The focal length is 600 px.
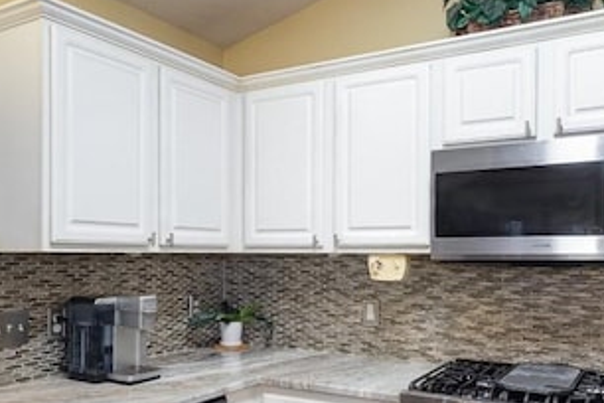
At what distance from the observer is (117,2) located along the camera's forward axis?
268 centimetres

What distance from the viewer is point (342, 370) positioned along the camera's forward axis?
2400mm

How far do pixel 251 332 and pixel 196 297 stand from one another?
34 cm

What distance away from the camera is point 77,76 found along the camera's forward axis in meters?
2.06

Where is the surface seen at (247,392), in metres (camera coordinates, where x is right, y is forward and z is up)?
(-0.21, 2.23, -0.73)

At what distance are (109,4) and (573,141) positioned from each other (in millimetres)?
1922

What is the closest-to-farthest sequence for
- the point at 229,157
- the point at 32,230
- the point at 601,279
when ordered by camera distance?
the point at 32,230
the point at 601,279
the point at 229,157

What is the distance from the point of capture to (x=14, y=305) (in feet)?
7.04

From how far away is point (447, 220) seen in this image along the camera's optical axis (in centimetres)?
227

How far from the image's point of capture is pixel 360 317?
282cm

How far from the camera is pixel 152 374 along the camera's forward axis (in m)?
2.19

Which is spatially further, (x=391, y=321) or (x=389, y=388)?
(x=391, y=321)

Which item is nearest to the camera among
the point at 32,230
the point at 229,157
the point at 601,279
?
the point at 32,230

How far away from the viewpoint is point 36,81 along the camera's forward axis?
1969 millimetres

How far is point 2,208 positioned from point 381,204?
141 centimetres

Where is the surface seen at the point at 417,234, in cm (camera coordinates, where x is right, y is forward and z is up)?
(45, 239, -14)

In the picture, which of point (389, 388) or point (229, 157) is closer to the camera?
point (389, 388)

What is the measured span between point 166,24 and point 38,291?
142 cm

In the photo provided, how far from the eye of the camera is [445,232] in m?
2.27

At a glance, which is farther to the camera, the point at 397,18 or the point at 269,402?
the point at 397,18

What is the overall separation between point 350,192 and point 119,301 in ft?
3.39

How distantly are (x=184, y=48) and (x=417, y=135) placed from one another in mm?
1310

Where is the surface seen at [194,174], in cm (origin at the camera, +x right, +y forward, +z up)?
(-46, 256, 10)
